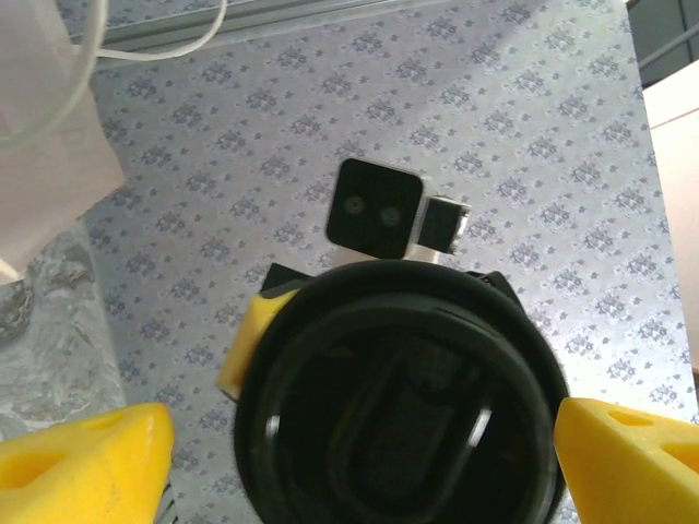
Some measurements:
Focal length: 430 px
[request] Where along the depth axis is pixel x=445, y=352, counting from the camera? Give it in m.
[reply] 0.096 m.
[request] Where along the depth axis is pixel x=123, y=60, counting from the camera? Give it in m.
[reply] 0.718 m.
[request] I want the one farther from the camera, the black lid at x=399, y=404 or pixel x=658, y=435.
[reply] The black lid at x=399, y=404.
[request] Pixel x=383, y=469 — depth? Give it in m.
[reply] 0.097 m.
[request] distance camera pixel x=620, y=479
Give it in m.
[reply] 0.071 m.
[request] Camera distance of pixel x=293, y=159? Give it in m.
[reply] 0.725 m.
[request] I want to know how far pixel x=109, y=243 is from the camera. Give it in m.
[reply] 0.726 m.
